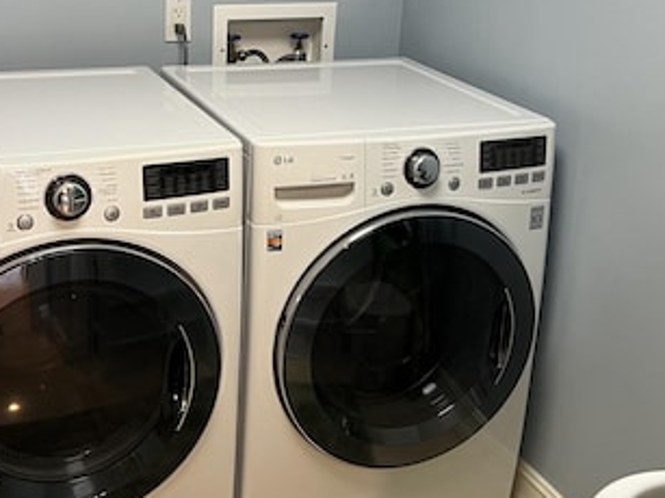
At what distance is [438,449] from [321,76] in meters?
0.83

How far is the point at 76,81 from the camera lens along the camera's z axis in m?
2.19

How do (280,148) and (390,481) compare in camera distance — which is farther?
(390,481)

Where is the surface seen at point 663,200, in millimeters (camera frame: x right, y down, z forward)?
(592, -90, 1970)

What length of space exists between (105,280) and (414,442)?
2.43ft

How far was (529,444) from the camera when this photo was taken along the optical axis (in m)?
2.44

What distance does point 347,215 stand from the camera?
75.9 inches

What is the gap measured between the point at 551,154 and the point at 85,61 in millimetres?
1052

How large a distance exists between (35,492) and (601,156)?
1211 millimetres

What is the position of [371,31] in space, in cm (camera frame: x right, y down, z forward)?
(10, -55, 268)

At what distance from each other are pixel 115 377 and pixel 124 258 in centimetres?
25

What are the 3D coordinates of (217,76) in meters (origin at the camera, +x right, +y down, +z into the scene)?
(-0.25, -0.37, 2.29)

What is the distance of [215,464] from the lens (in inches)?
80.3

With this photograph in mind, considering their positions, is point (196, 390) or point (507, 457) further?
point (507, 457)

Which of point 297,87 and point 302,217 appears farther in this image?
point 297,87

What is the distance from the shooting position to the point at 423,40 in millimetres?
2621

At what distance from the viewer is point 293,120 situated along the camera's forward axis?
1985mm

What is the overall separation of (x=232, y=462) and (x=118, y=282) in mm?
471

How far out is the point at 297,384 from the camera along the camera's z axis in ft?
6.58

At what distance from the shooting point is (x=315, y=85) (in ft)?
7.48

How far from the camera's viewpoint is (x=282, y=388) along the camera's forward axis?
200cm
